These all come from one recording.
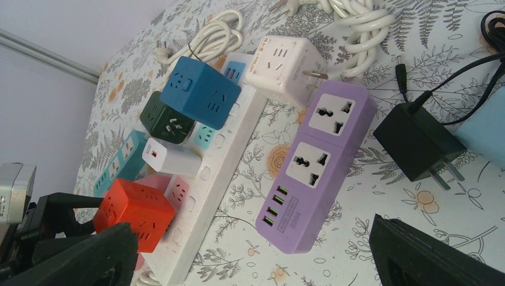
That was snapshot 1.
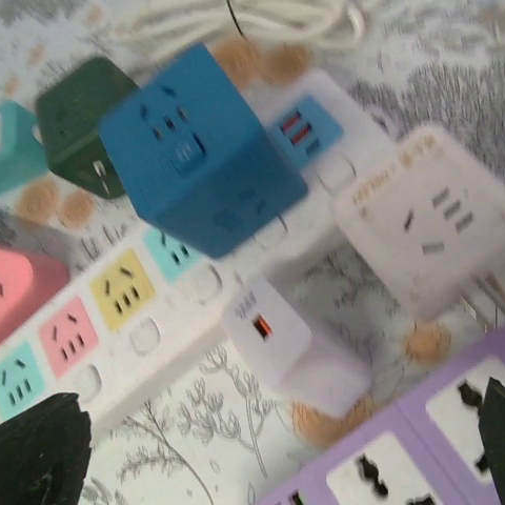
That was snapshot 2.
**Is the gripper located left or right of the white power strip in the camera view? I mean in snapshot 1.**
Right

